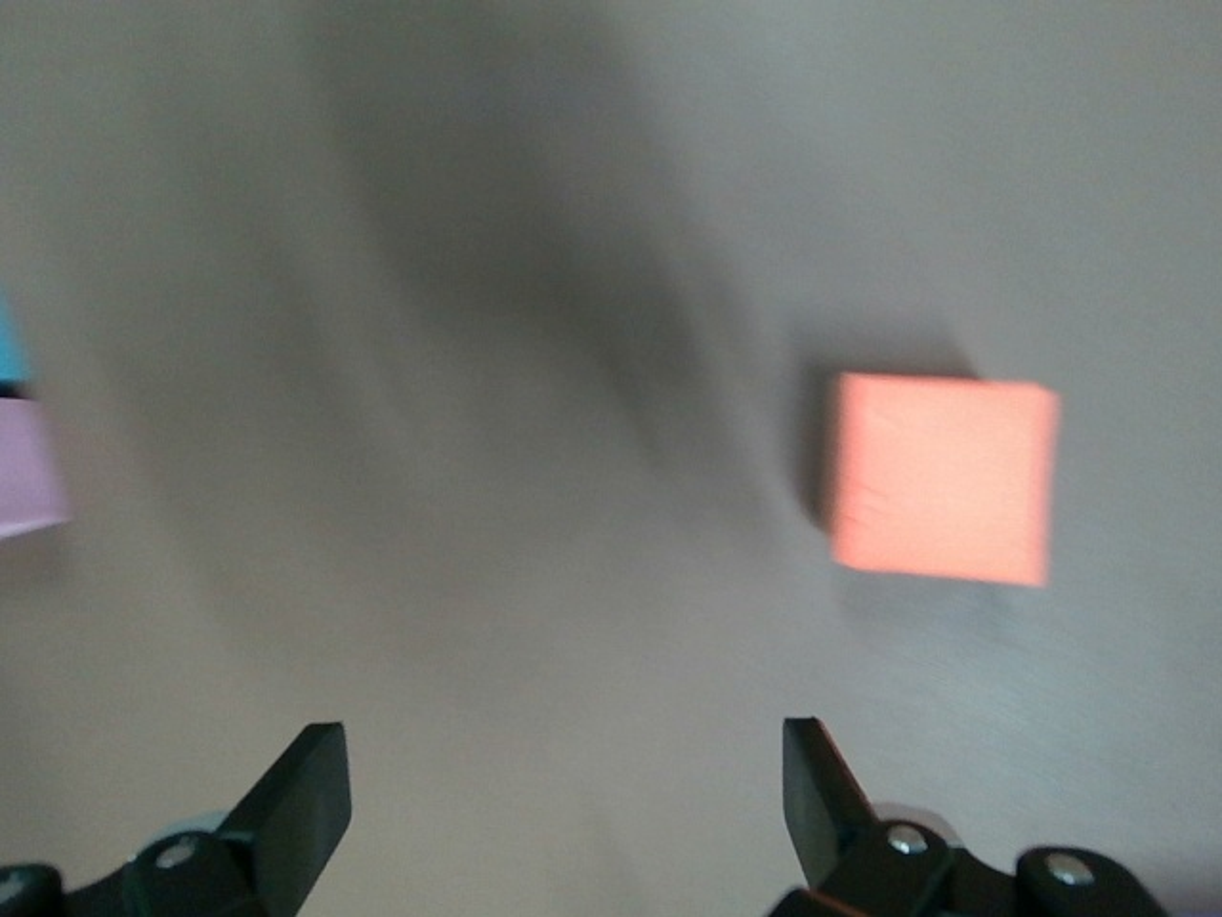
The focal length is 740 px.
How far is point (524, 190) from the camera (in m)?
0.32
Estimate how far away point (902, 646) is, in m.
0.30
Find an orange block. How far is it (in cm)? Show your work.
Position in the image: (944, 459)
Endpoints: (833, 470), (1049, 484)
Apparent size = sqrt((1049 - 833)^2 + (484 - 470)^2) = 216 px
Actual size ≈ 6.6 cm
Depth = focal length * actual size / apparent size = 740 * 6.6 / 216 = 22.6 cm
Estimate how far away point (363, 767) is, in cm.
34.5
